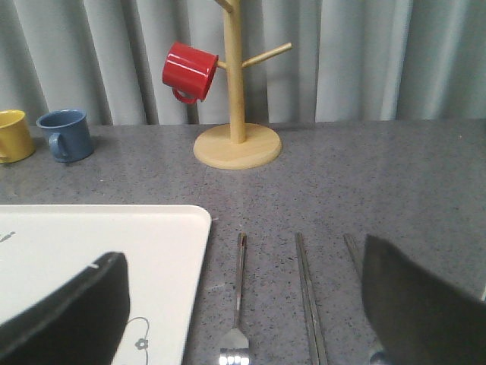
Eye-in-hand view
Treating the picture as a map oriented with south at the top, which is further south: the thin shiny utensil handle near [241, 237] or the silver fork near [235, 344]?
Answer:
The thin shiny utensil handle.
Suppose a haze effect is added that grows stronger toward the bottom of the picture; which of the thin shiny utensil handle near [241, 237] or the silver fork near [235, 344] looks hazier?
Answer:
The silver fork.
